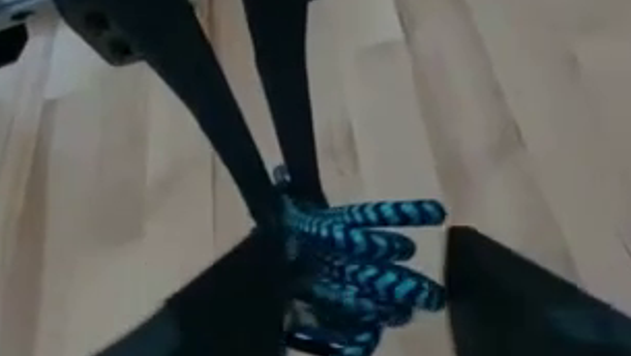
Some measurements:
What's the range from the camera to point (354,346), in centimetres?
11.6 cm or so.
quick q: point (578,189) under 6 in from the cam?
Nope
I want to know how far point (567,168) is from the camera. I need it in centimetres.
The depth is 35.5 cm.
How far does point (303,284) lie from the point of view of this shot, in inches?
Approximately 4.8 in.
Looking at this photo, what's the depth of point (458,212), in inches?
It's roughly 14.2 in from the lens.
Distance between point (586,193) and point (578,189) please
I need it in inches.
Estimated: 0.2 in.
